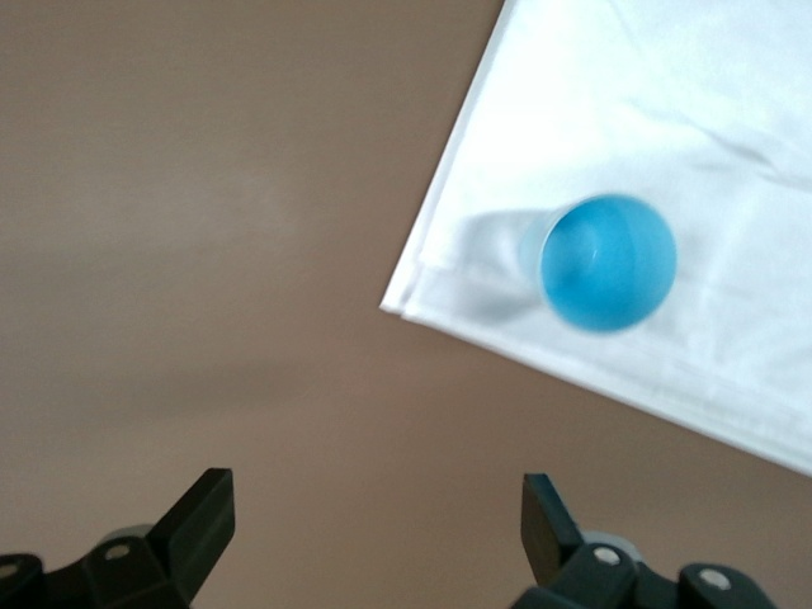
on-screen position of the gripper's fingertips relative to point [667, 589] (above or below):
above
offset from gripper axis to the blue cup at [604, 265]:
right 142mm, up 77mm
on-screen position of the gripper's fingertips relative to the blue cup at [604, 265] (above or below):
below
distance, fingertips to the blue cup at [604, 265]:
240mm
